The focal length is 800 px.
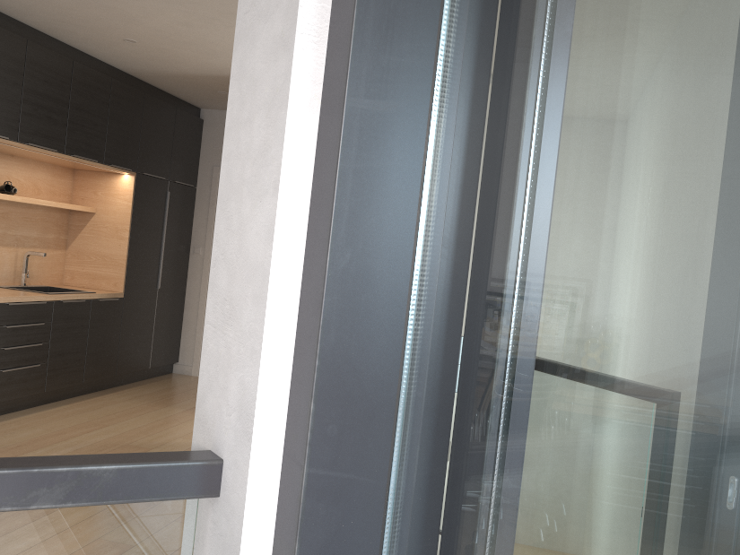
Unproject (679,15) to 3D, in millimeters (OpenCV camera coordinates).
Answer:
(268, -227, 694)

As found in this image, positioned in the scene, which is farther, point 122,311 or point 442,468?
point 122,311

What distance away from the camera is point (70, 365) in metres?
6.22

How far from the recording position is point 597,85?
0.77 meters

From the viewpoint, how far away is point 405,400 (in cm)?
99

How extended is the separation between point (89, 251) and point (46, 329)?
4.07ft

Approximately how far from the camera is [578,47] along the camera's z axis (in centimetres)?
79

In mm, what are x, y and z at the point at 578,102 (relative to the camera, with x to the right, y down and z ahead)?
(205, -172, 785)

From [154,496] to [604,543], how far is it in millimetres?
550

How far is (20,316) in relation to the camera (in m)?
5.56

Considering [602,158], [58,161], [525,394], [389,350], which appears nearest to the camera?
[602,158]

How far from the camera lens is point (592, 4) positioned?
2.56ft

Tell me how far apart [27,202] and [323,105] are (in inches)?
223

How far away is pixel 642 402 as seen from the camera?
69 cm

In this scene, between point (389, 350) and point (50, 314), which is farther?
point (50, 314)

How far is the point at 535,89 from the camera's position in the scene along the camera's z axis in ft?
2.75

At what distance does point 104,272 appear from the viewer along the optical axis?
6.92 metres

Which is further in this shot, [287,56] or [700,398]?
[287,56]

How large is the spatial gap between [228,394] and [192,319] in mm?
7210

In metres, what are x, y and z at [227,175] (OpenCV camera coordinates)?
(-0.20, -0.14, 1.10)

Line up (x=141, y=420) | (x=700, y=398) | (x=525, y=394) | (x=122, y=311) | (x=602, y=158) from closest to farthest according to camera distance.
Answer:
(x=700, y=398), (x=602, y=158), (x=525, y=394), (x=141, y=420), (x=122, y=311)

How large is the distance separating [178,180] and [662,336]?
24.0ft

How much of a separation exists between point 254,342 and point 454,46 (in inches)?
17.2
